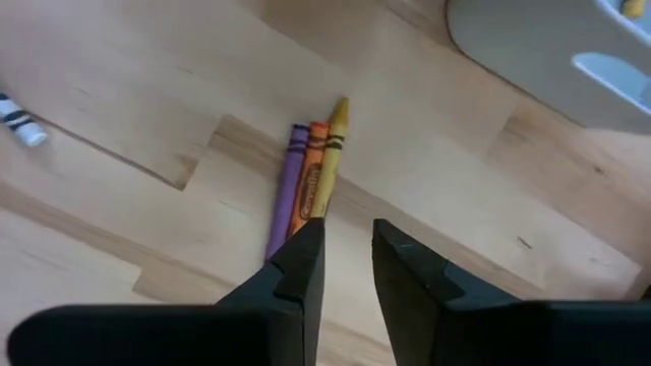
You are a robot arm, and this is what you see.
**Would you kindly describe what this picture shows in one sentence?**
A black gripper is held above a wooden surface where a few crayons lie, with part of a grey container at the upper right.

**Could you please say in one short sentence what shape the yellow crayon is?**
It is a thin cylinder with a tapered tip.

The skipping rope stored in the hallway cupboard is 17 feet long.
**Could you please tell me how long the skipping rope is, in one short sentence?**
The skipping rope is 17 feet long.

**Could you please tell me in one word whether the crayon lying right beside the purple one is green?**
Orange.

**whats the distance gripper tips -> the whitish crayon at (x=15, y=116)**
Looks like 0.148 metres.

